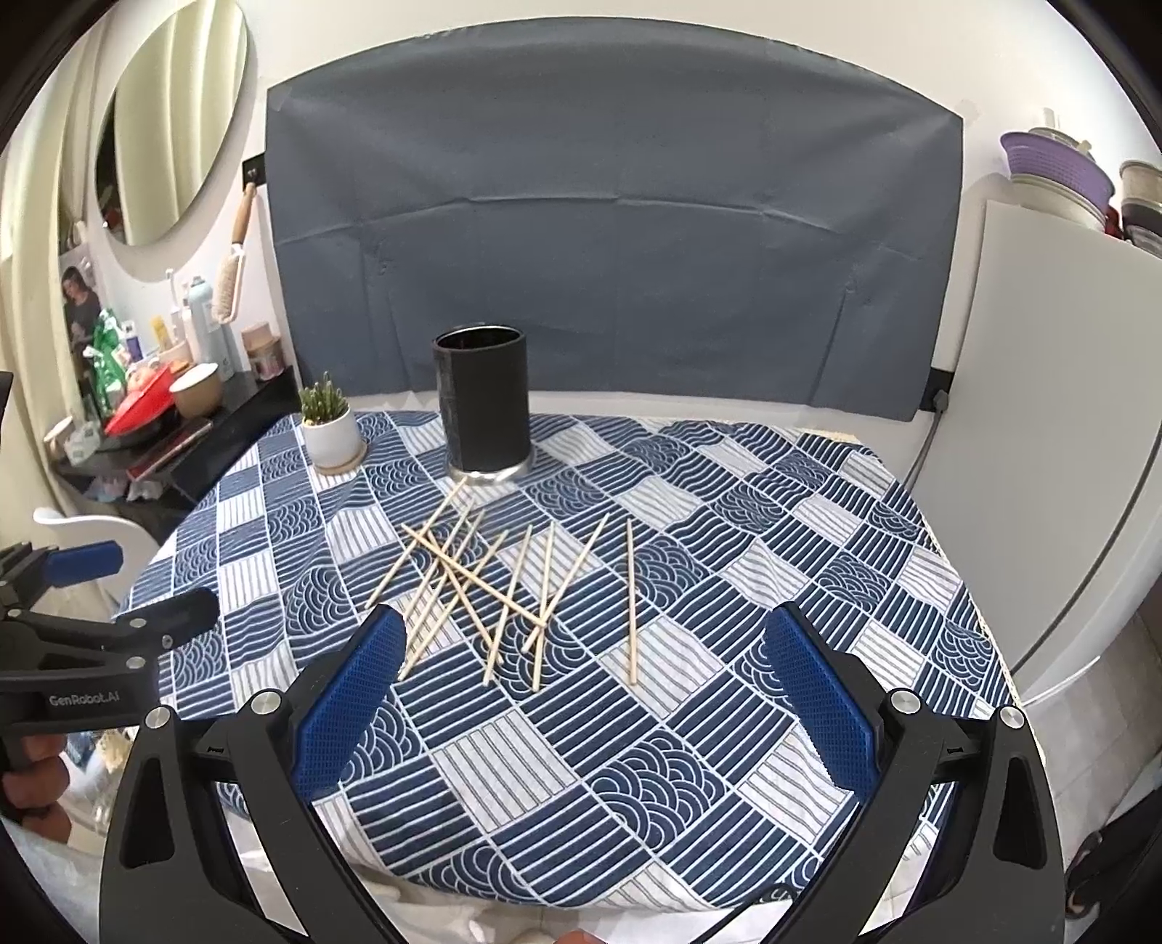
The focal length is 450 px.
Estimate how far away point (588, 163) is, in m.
0.491
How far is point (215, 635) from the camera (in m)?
0.305
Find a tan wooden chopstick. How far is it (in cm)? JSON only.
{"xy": [457, 486], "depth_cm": 50.6}
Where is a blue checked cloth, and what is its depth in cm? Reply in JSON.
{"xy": [683, 791], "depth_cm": 23.8}
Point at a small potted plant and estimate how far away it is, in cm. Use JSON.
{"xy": [332, 441], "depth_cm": 50.0}
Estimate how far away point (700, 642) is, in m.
0.338
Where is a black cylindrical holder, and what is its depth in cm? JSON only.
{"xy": [481, 365], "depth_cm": 44.3}
